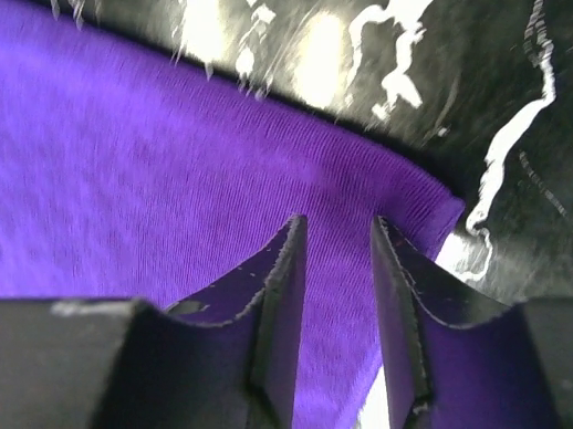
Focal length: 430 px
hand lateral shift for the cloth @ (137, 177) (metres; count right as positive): -0.086
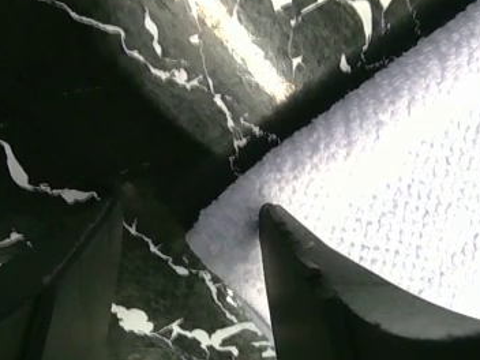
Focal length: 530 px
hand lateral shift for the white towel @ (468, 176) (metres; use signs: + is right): 0.095
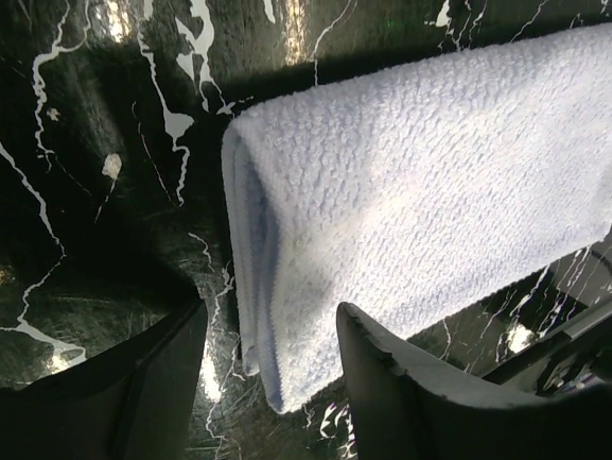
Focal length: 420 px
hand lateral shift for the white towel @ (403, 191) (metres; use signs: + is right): 0.045
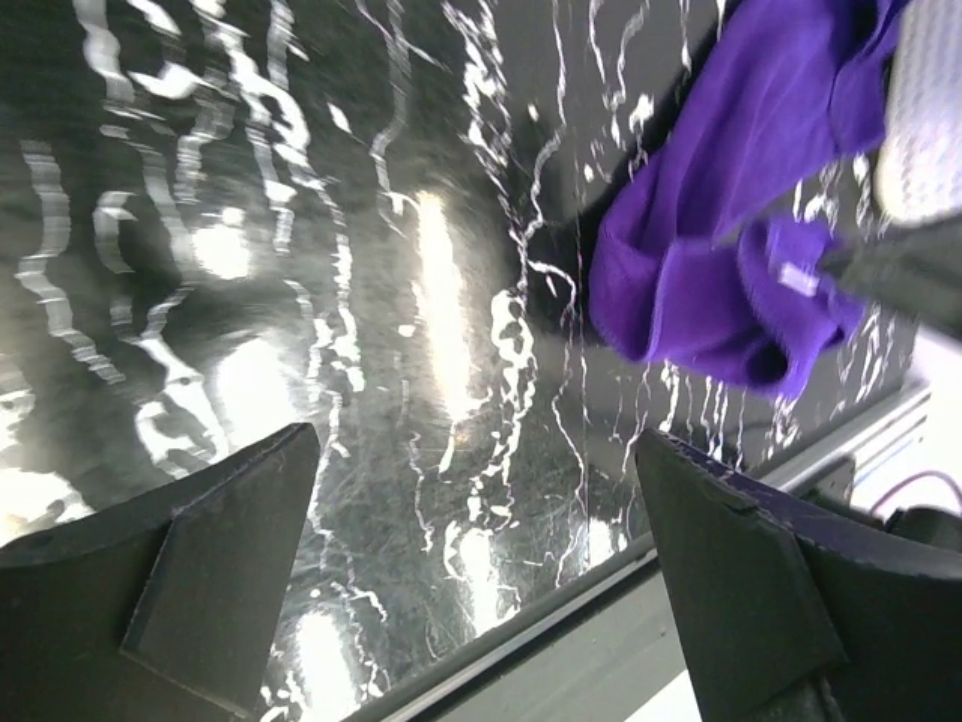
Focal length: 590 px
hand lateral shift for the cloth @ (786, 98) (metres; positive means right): 0.209
